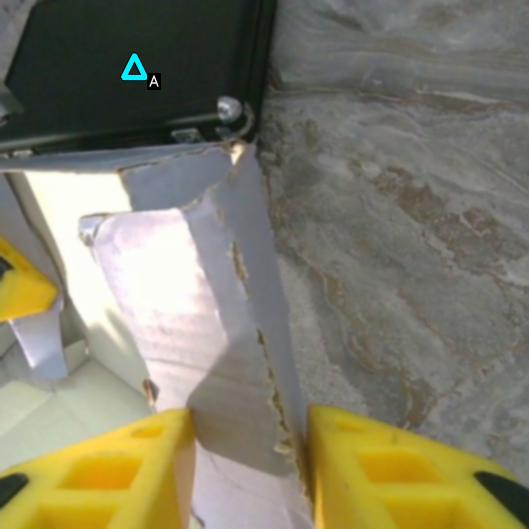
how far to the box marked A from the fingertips About 15.6 inches from the box marked A.
